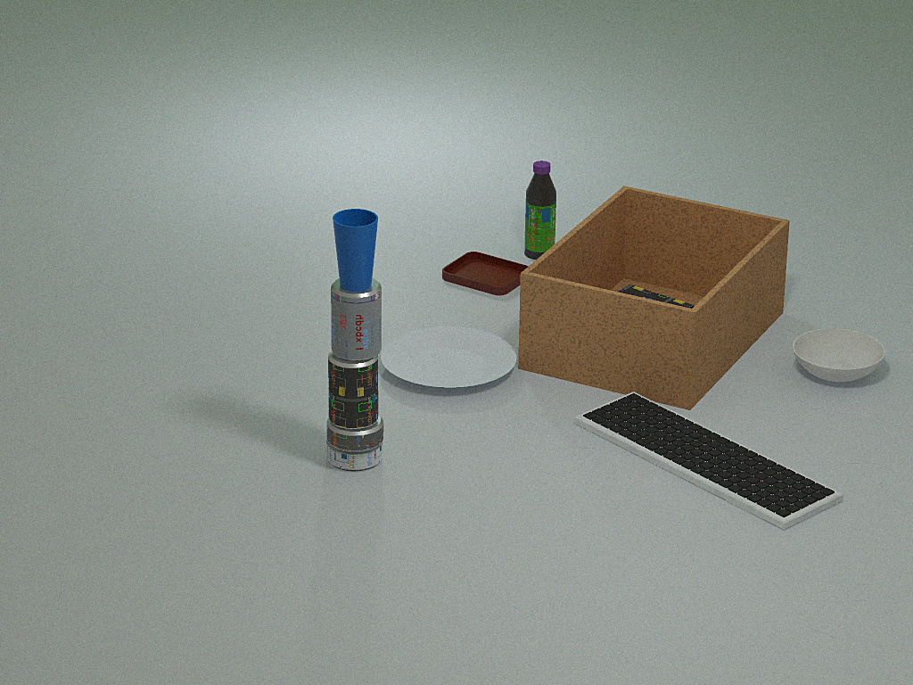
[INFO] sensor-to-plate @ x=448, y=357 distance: 453 centimeters
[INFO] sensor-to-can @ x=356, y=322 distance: 409 centimeters
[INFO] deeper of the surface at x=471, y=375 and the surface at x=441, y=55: the surface at x=441, y=55
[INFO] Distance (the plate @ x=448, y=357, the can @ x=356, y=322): 46 centimeters
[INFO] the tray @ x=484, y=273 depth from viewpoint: 482 centimeters
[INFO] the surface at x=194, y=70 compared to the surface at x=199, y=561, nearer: the surface at x=199, y=561
